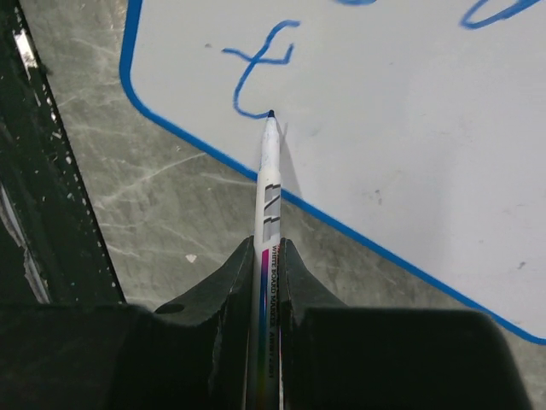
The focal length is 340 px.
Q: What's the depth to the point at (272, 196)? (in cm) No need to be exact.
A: ~13 cm
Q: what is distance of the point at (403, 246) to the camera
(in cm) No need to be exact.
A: ~19 cm
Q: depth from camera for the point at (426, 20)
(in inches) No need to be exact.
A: ~5 in
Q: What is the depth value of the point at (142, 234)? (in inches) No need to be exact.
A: ~12 in
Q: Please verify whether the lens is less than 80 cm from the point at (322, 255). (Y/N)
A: Y
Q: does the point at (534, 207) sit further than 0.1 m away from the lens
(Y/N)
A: Y
